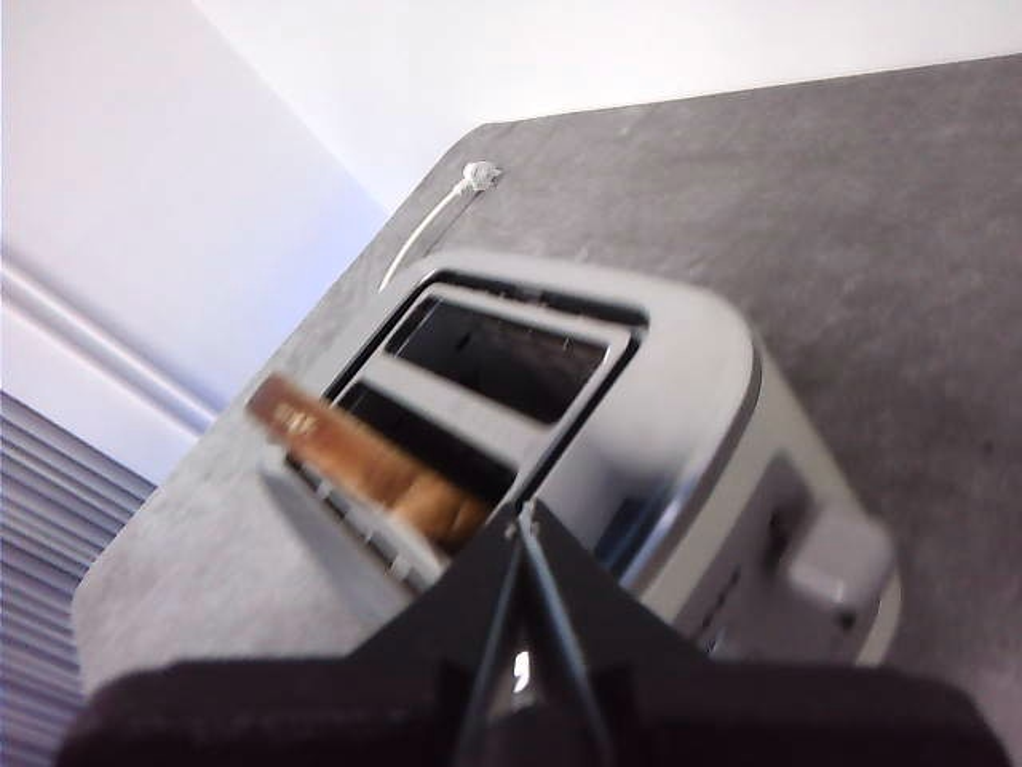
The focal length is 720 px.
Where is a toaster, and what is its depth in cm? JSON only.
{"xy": [615, 398], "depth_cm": 23.0}
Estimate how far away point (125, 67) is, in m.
1.146
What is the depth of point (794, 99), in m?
0.598
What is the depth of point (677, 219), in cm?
59.1
